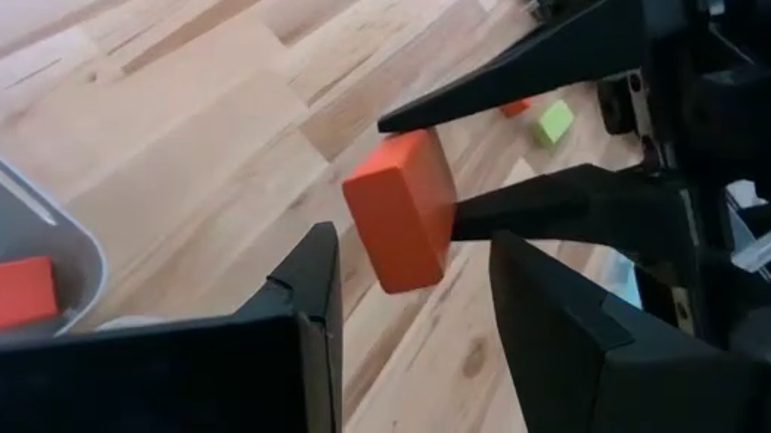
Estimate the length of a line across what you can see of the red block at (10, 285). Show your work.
Physical size ≈ 3.0 cm
Endpoints: (6, 264), (17, 324)
Apparent size = √((17 − 6)² + (324 − 264)²) = 61 px
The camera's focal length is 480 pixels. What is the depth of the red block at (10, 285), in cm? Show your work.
Distance from the camera = focal length × physical size / apparent size = 480 × 3.0 / 61 = 23.6 cm
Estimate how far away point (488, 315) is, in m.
0.417
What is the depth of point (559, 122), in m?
0.536
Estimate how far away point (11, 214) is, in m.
0.251
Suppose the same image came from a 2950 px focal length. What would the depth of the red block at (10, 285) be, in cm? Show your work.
Distance from the camera = focal length × physical size / apparent size = 2950 × 3.0 / 61 = 145.1 cm
